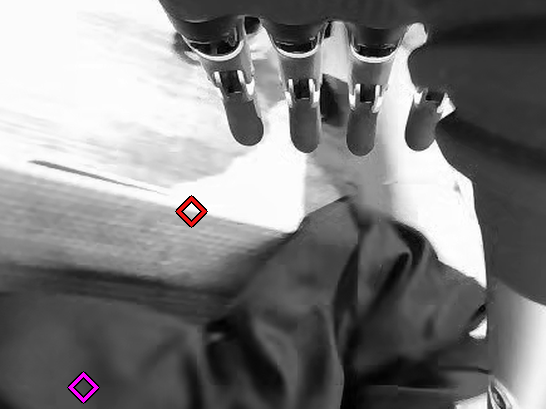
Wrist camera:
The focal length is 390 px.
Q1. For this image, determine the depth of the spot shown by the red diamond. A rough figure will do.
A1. The camera is 27 cm from the spot shown by the red diamond.

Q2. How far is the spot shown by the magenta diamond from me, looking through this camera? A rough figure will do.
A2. Close to 23 cm.

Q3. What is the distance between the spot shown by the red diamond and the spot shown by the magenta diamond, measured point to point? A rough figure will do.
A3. I get 12 cm.

